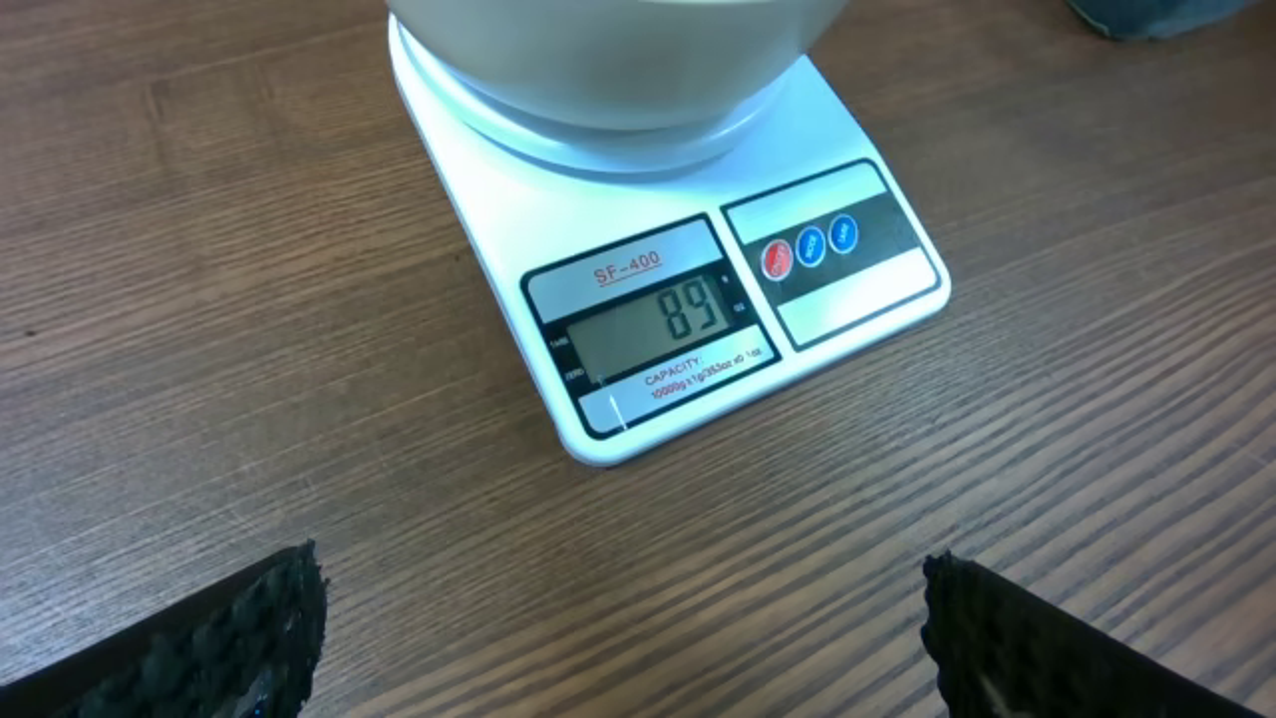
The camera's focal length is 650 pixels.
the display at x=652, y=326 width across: 19 millimeters
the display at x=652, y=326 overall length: 50 millimeters
